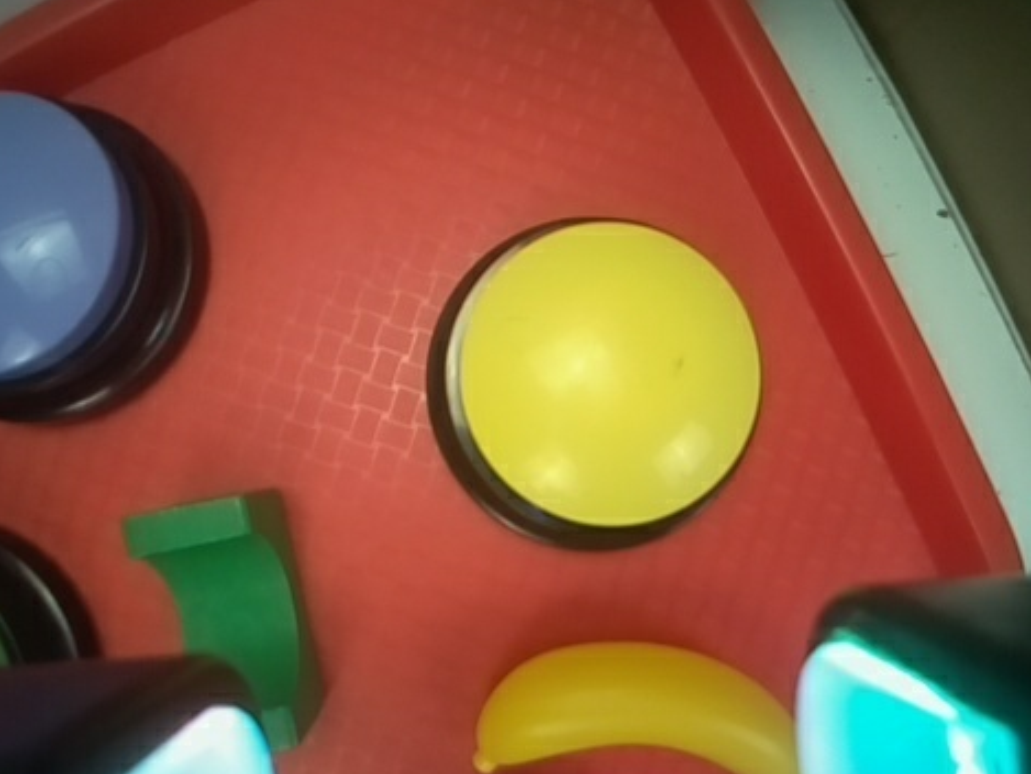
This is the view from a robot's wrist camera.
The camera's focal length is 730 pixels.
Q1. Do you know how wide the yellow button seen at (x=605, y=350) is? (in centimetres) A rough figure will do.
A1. approximately 7 centimetres

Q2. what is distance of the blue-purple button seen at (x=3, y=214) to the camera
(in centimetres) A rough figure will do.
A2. approximately 16 centimetres

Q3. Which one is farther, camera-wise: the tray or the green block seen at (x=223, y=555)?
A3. the tray

